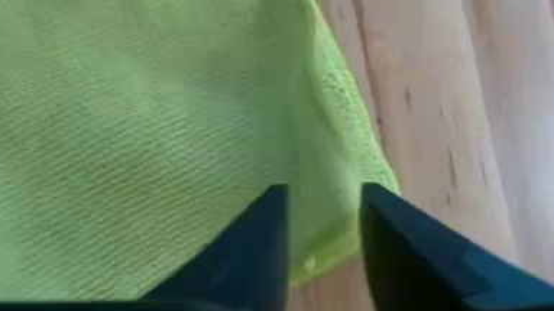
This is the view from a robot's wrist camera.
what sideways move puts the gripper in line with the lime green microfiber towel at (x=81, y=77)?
left 67 millimeters

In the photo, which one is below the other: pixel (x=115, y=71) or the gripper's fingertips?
the gripper's fingertips

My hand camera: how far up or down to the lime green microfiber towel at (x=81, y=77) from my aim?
up 21 millimeters

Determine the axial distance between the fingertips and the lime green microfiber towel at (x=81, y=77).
32 millimeters

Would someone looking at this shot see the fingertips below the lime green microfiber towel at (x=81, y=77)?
yes

